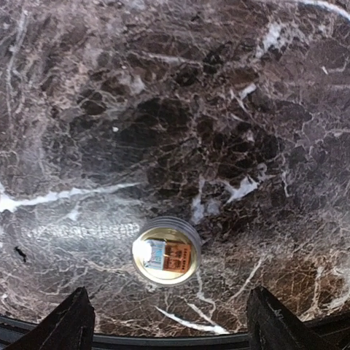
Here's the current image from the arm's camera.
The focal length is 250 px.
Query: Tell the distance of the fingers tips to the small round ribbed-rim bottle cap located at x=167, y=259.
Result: It's 0.038 meters.
